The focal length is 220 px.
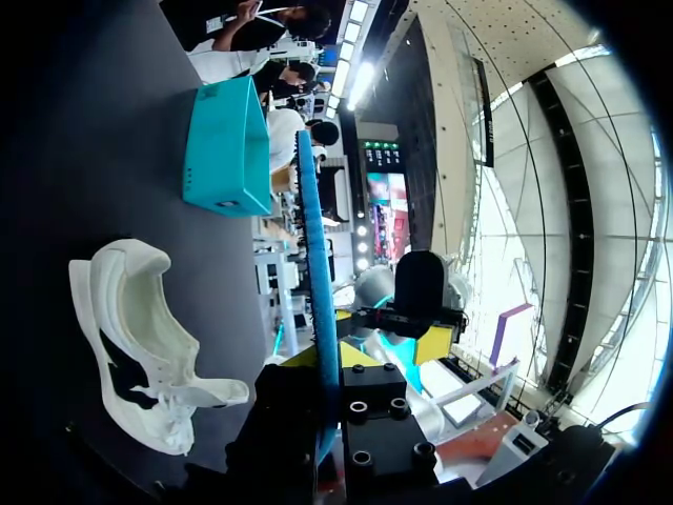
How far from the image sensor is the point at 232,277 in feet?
2.25

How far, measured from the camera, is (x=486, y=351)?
3850mm

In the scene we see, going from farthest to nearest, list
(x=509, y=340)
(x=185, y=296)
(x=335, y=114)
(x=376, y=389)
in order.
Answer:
(x=335, y=114) > (x=509, y=340) > (x=185, y=296) > (x=376, y=389)

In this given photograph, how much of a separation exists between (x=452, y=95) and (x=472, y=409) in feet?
23.30

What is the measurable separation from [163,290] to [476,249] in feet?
19.76

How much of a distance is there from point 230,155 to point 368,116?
24.276ft

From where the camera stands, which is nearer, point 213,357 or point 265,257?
point 213,357

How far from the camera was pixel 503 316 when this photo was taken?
5.581 ft

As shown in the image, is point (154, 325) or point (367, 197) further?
point (367, 197)

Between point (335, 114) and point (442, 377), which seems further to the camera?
point (335, 114)

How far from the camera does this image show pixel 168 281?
0.31 m

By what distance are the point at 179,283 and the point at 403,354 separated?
1694 mm

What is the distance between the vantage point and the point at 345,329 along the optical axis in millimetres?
227

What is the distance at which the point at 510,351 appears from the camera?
175.5 cm

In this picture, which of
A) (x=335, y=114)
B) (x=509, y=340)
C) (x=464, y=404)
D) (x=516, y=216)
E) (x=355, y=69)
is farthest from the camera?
(x=335, y=114)

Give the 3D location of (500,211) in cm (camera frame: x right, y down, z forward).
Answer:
(410.6, -113.2, 431.3)

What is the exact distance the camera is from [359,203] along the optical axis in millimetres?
6657

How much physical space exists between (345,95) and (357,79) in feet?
2.60

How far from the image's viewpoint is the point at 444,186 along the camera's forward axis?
196.86 inches

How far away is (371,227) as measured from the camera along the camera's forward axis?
21.838 feet

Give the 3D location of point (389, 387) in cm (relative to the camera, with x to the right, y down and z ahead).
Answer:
(2.1, 4.9, 7.2)

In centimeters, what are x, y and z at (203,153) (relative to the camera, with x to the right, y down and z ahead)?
(-26.8, -21.4, 36.2)

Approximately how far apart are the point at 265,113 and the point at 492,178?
222.24 inches
